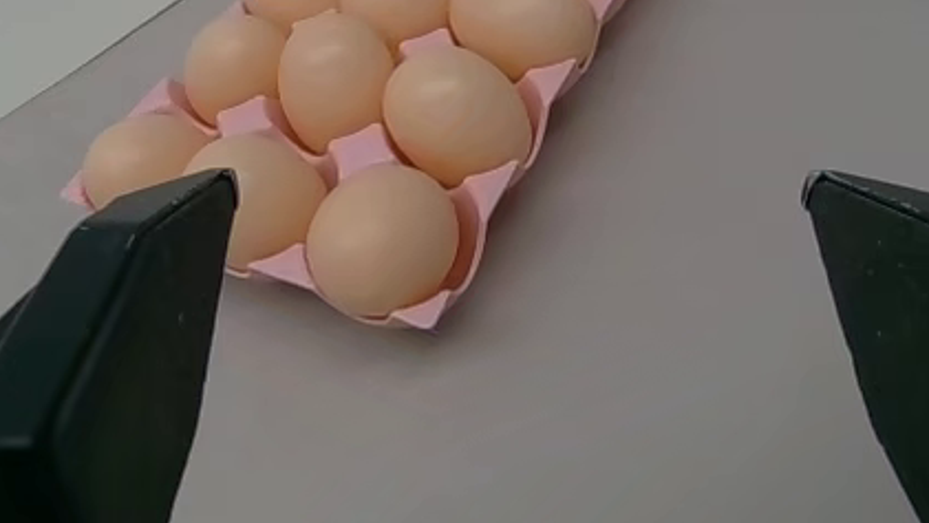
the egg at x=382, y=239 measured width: 4.1 centimeters
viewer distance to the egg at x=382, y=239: 22.2 centimeters
